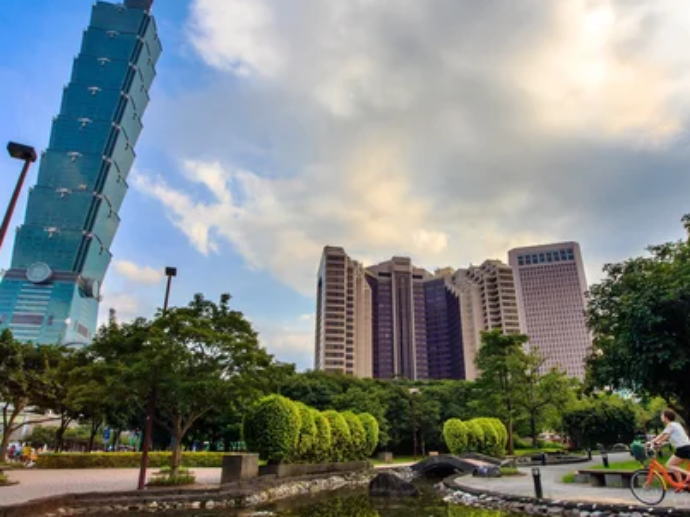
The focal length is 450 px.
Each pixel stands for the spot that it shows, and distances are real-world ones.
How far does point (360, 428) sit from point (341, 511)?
56.8 feet

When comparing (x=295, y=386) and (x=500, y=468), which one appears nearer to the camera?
(x=500, y=468)

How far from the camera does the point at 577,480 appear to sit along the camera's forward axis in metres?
14.5

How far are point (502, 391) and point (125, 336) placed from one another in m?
26.4

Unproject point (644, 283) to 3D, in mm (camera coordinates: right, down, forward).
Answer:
(14291, 1236, 20193)

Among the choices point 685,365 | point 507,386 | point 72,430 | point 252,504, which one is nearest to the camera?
point 252,504

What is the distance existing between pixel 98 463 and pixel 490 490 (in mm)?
26395

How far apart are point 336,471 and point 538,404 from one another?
17.3m

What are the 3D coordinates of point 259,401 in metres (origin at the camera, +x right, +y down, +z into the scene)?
(-3.67, 6.35, 19.87)

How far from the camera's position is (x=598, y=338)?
23774 millimetres

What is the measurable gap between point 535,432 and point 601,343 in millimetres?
15345

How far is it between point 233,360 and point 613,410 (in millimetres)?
44999

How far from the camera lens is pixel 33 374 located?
26.9 metres

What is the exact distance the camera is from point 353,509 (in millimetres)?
13898

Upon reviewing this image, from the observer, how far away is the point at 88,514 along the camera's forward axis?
11.7 meters

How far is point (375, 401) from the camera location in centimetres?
4591

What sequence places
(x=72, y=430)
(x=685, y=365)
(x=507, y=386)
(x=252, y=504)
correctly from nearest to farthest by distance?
(x=252, y=504)
(x=685, y=365)
(x=507, y=386)
(x=72, y=430)

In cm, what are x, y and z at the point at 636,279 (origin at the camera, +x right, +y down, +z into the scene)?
(1434, 111, 2090)

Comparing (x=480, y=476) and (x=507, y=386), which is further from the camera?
(x=507, y=386)

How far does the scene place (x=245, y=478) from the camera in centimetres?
1688

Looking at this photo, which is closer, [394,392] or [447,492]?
[447,492]

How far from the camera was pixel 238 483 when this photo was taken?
15958 millimetres

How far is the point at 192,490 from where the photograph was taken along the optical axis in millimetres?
14939
